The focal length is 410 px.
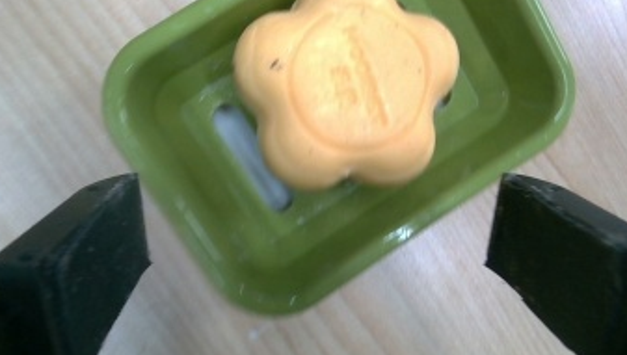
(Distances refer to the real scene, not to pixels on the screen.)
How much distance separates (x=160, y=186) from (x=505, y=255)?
0.09m

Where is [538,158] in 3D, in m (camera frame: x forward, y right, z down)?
(0.168, 0.092, -0.008)

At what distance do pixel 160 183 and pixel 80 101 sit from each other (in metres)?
0.06

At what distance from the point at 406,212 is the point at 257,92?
5.4cm

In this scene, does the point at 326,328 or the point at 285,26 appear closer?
the point at 285,26

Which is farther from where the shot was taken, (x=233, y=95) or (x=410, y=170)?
(x=233, y=95)

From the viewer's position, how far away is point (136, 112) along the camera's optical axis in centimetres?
11.1

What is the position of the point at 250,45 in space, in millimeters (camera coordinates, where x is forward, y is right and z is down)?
(99, -16, -32)

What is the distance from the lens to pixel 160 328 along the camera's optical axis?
5.87 inches

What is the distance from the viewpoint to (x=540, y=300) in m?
0.08

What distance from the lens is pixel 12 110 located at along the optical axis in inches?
5.26

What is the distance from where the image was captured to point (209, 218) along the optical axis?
0.12 m

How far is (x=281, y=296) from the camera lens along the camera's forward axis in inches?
4.39

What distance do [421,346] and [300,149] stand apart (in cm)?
11.0

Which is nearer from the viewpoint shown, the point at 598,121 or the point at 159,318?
the point at 159,318

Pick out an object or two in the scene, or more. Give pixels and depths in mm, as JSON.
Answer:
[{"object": "green soap dish", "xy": [181, 132], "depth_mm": 134}, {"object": "flower-shaped orange soap", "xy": [348, 73], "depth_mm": 99}]

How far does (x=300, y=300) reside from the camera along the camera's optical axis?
0.11m

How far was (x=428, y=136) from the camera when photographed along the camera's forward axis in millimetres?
106
